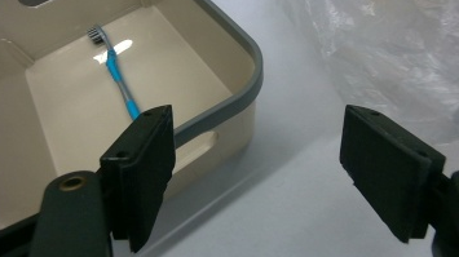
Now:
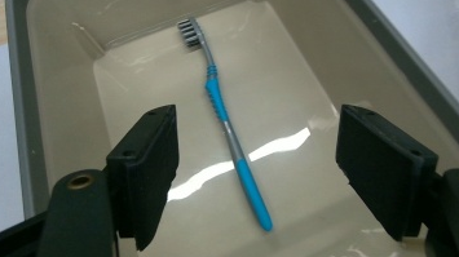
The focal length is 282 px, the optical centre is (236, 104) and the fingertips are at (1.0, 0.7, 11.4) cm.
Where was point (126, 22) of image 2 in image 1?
[47, 36]
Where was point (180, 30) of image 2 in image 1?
[89, 35]
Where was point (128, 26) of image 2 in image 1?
[49, 39]
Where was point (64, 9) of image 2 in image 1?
out of view
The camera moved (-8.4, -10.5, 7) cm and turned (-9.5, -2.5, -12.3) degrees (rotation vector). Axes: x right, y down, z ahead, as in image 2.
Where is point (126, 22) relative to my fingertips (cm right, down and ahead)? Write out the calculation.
Same point in image 1: (47, 36)
Lens distortion: small
Without the rotation = (47, 36) rotated by (9.5, 2.5, 12.3) degrees = (77, -53)
Parallax in y = -53 - 22 = -75 px
Pixels from centre = -53 - 104 = -157 px
Depth = (focal length * move down - pixels from centre * move ahead) / parallax = (282 * (-10.5) - (-157) * 7) / (-75) = (-2961 - (-1099)) / (-75) = -1862 / (-75) = 24.8 cm
Right of the camera ≈ -9.8 cm
Down from the camera ≈ -7.3 cm
Offset = (right, down, depth) - fingertips = (-9.8, -7.3, 24.8) - (1.0, 0.7, 11.4) = (-10.8, -8.0, 13.4) cm
Between the fingers? no
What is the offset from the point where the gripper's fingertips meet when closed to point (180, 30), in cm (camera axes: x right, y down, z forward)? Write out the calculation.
Same point in image 1: (89, 35)
Lens distortion: small
Without the rotation = (89, 35) rotated by (9.5, 2.5, 12.3) degrees = (119, -45)
Parallax in y = -45 - 30 = -75 px
Pixels from centre = -45 - 104 = -149 px
Depth = (focal length * move down - pixels from centre * move ahead) / parallax = (282 * (-10.5) - (-149) * 7) / (-75) = (-2961 - (-1043)) / (-75) = -1918 / (-75) = 25.6 cm
Right of the camera = (x - centre x) * depth / focal length = (180 - 236) * 25.6 / 282 = -5.1 cm
Down from the camera = (y - centre y) * depth / focal length = (30 - 104) * 25.6 / 282 = -6.7 cm
Offset = (right, down, depth) - fingertips = (-5.1, -6.7, 25.6) - (1.0, 0.7, 11.4) = (-6.1, -7.4, 14.2) cm
Between the fingers? no
